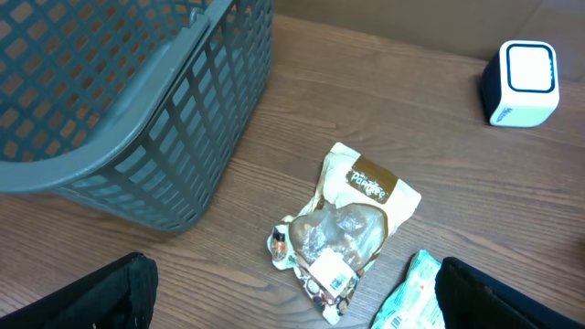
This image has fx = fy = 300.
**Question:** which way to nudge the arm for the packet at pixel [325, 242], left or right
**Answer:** right

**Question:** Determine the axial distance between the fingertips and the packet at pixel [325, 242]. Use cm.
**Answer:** 23.3 cm

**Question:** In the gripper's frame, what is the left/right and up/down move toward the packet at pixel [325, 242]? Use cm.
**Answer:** right 4.2 cm and down 18.8 cm

